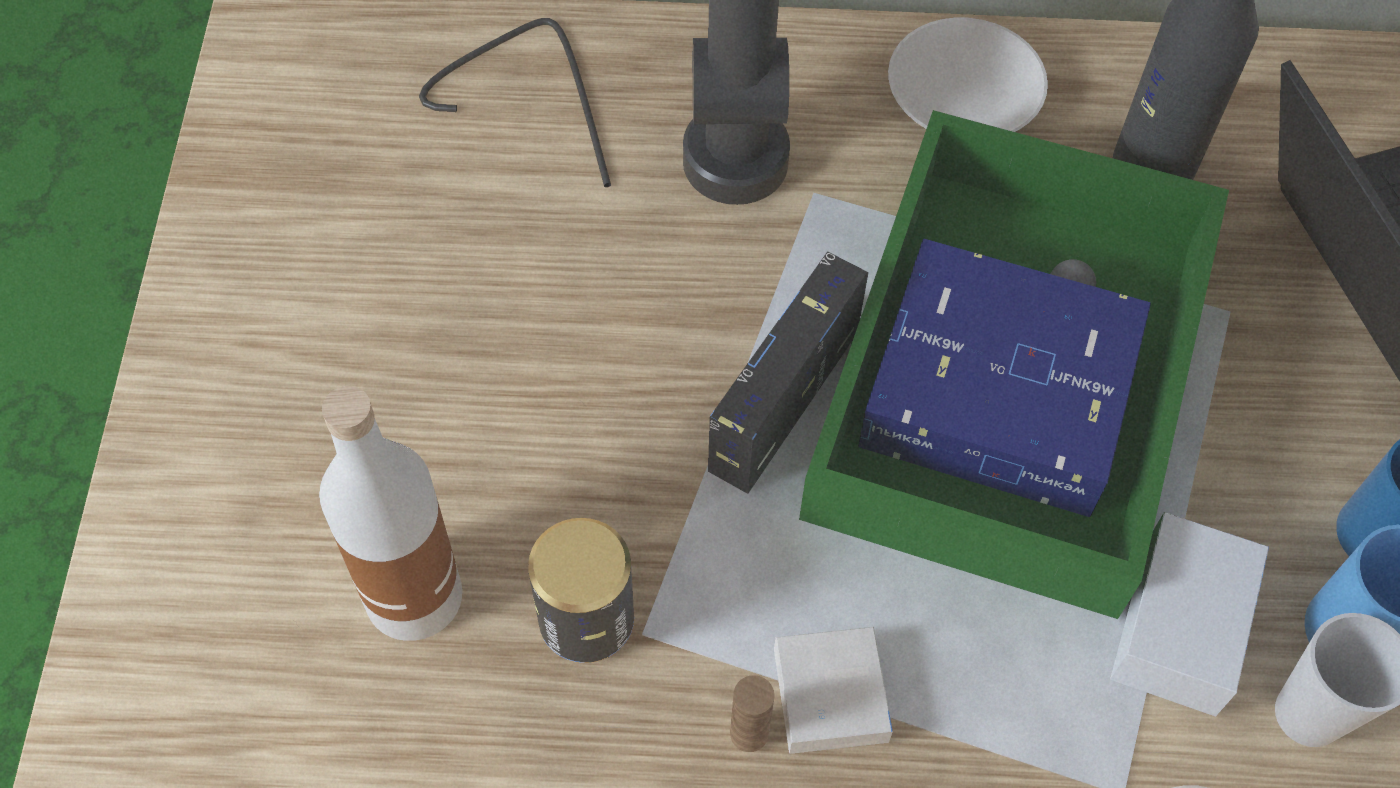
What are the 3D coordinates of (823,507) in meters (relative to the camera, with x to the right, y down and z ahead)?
(0.097, 0.089, 1.280)

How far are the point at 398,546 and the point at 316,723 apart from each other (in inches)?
7.80

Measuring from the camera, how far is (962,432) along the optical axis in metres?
1.280

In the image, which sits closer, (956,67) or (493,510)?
(493,510)

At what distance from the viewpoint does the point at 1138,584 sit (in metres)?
1.215

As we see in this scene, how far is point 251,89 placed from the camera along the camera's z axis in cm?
152.7

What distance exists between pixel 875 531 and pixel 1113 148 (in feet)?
1.536

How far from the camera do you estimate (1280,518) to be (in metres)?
1.321

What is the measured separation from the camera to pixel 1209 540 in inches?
49.14

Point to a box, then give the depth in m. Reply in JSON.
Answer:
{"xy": [786, 372], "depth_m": 1.271}

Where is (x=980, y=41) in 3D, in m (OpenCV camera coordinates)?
(0.266, -0.334, 1.548)

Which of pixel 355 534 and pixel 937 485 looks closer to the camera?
pixel 355 534

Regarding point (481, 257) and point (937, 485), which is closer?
point (937, 485)

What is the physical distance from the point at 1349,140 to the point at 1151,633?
22.72 inches

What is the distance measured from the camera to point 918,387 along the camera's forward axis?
1.300 meters

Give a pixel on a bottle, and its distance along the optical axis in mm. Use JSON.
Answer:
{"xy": [387, 523], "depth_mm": 1092}

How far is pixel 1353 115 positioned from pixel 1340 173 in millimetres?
275

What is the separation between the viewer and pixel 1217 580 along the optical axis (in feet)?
4.042

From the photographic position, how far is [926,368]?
1.310 meters
